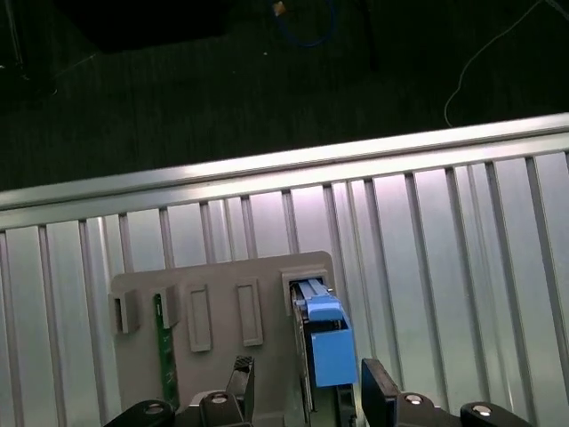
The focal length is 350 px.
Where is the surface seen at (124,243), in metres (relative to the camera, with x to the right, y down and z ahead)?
(-0.153, 0.024, 0.335)

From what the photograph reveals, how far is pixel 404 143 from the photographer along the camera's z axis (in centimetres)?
33.7

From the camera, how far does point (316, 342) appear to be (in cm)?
17.5

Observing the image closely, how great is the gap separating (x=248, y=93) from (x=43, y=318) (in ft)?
3.123

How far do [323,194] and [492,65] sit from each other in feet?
3.749

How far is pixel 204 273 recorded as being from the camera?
324 millimetres

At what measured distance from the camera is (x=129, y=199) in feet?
1.100

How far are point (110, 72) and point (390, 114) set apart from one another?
918 millimetres

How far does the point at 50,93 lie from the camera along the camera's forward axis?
44.50 inches

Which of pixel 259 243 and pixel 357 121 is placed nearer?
pixel 259 243

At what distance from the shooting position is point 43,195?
334 millimetres

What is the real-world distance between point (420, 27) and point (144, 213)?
46.64 inches

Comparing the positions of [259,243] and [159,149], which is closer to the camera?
[259,243]

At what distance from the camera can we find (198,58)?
3.739 ft

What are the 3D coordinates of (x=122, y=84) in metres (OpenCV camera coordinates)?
(-0.528, -0.434, 1.132)

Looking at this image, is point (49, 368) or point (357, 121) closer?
point (49, 368)

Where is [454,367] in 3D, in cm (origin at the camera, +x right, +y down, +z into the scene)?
(16.1, 14.2, 32.9)

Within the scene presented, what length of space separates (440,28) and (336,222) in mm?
1133

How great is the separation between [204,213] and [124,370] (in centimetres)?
16.2

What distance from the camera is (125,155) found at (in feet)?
3.668

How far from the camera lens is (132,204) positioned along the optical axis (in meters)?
0.335
